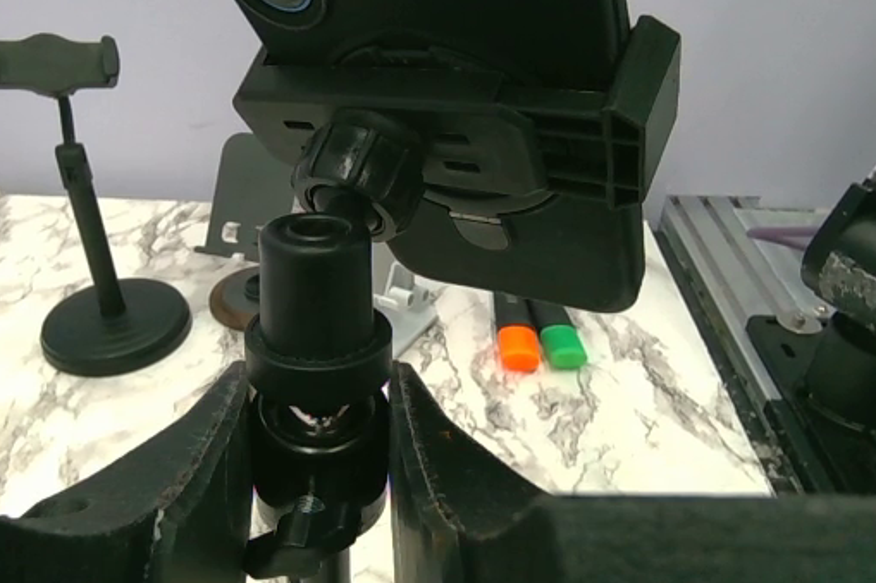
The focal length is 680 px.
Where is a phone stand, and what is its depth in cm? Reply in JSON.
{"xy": [114, 327], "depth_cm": 50.6}
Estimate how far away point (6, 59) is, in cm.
39.0
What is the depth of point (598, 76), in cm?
11.3
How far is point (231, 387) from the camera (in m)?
0.12
